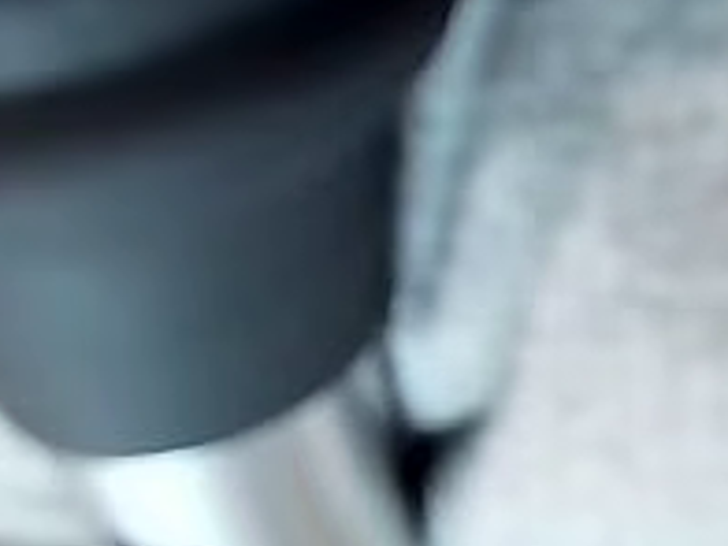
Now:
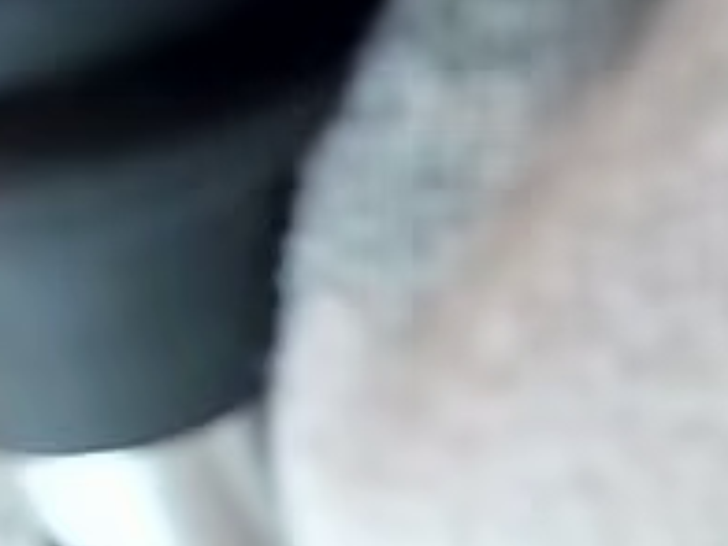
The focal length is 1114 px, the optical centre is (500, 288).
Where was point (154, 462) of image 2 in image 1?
moved
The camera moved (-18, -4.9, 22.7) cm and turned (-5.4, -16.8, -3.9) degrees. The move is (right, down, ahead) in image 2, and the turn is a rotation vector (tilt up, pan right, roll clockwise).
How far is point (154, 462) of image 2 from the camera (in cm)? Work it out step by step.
In image 1: it moved, so can't triangulate
Depth by eye ≈ 7.5 cm
